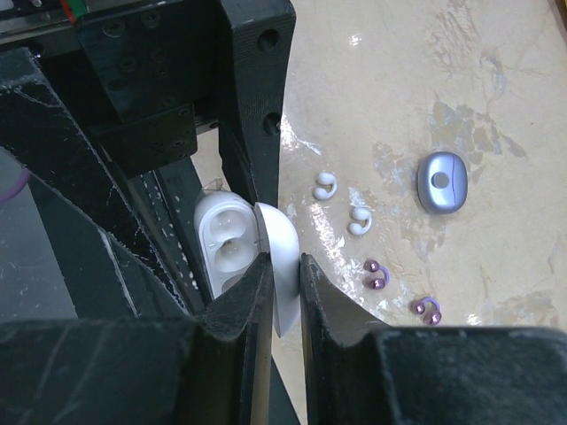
Where along the depth axis is the surface at <175, 281>, counting from the camera?
[1] 0.40 metres
[2] 0.24 metres
[3] 0.15 metres
Answer: [3] 0.15 metres
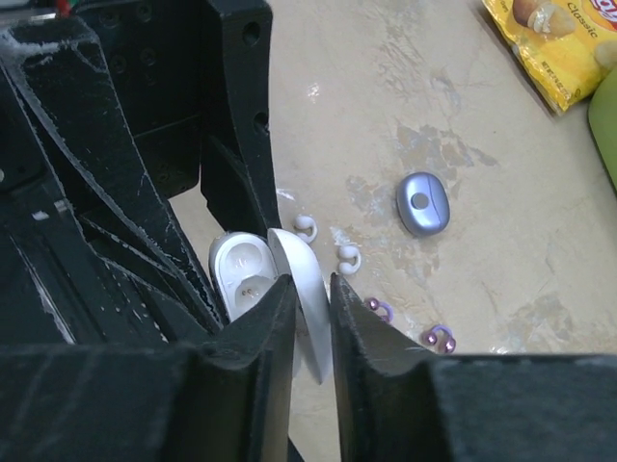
Where along the depth axis is the surface at <173, 98>, counting from the camera?
[1] 0.14 metres
[2] 0.24 metres
Answer: [1] 0.14 metres
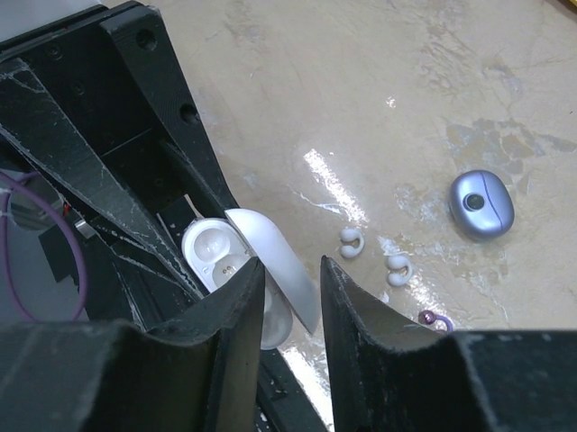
Where along the depth axis is the surface at <114, 315>, counting from the camera?
[1] 0.36 metres
[2] 0.86 metres
[3] 0.55 metres
[4] 0.23 metres
Answer: [1] 0.36 metres
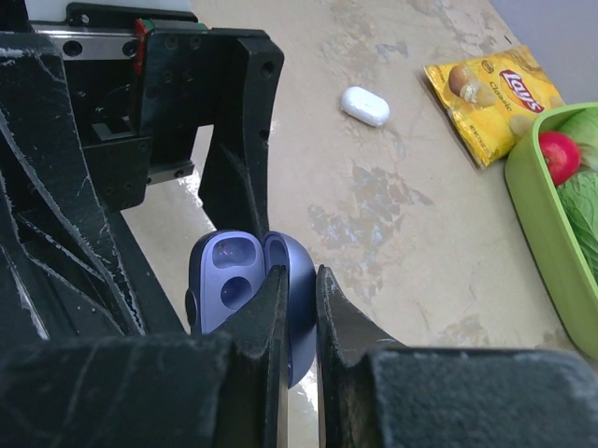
Where along the depth axis is the surface at <550, 378>, counting from the camera?
[1] 0.02 metres
[2] 0.03 metres
[3] 0.01 metres
[4] 0.06 metres
Answer: [2] 0.03 metres
